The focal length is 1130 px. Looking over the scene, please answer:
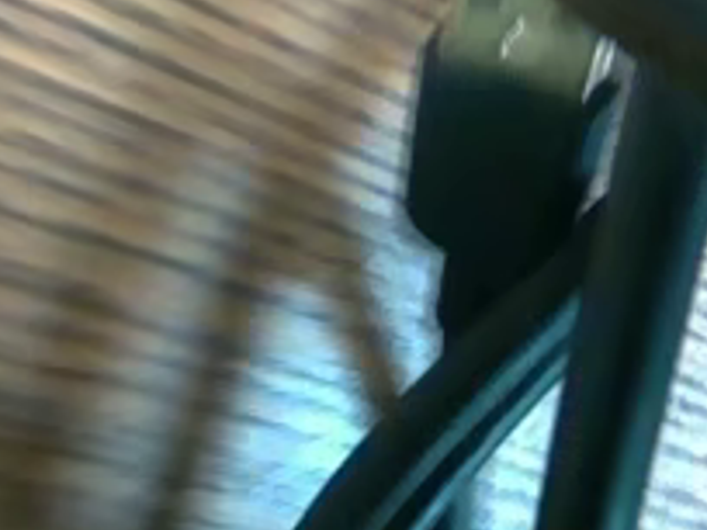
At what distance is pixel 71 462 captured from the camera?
100mm

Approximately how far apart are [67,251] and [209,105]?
0.061 ft

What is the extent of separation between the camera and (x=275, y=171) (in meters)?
0.107

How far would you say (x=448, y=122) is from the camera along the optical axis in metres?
0.109

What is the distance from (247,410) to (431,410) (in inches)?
0.71

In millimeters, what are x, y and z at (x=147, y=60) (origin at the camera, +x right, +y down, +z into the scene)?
(-18, -18, 98)

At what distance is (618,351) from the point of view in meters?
0.094

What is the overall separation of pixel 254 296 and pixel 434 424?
0.021 meters

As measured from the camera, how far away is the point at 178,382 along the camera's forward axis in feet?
0.344

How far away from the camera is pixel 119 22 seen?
0.096 metres

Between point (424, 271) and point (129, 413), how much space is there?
0.034 m

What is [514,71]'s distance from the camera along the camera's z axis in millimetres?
105

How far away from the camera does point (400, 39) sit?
0.368 feet

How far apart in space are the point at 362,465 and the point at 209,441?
0.015m

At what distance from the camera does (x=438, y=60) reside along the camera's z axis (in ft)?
0.356

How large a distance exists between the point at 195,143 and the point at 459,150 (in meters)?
0.025

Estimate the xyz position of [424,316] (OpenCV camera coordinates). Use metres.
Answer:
(0.007, 0.006, 0.119)

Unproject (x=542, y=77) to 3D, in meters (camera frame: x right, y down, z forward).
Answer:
(0.017, -0.017, 0.104)
